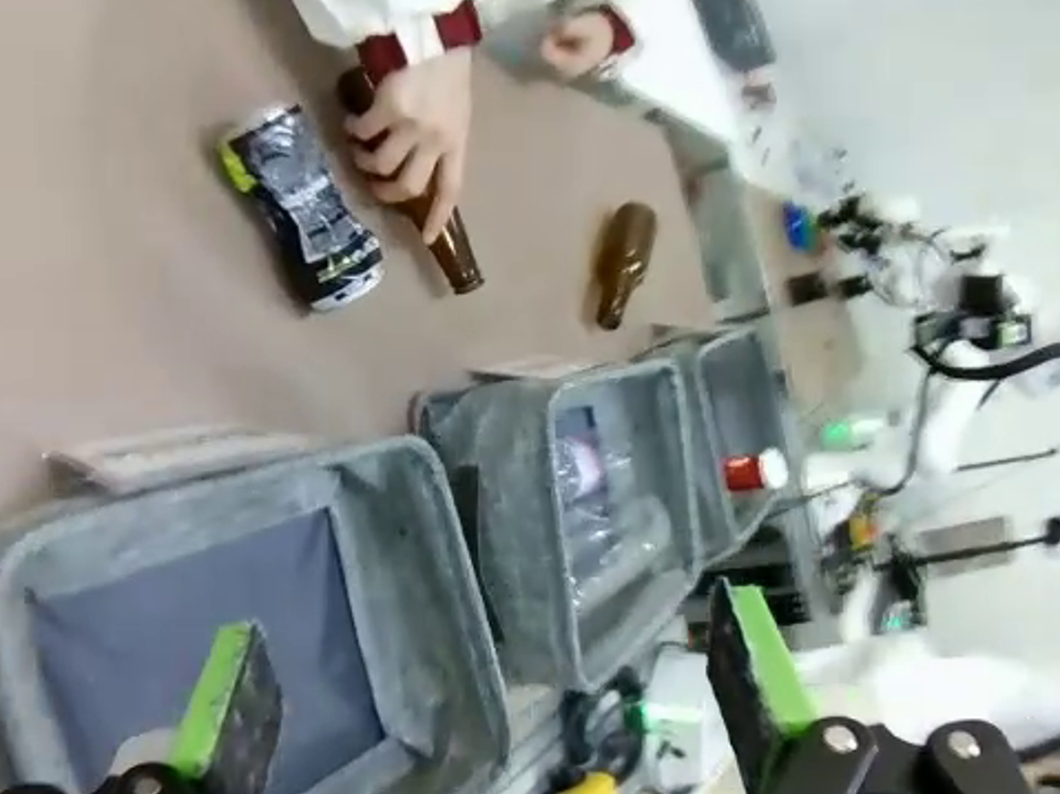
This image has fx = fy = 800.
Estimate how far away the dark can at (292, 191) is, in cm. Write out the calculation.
Real size: about 12.9 cm
Edge pixels: (251, 117), (352, 299)
Size in pixels = sqrt((352 - 251)^2 + (299 - 117)^2) = 208 px
Distance from the camera = focal length * real size / size in pixels = 800 * 12.9 / 208 = 49.6 cm
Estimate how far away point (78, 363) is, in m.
0.39
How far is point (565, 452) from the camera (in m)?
0.65
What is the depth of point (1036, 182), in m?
2.92
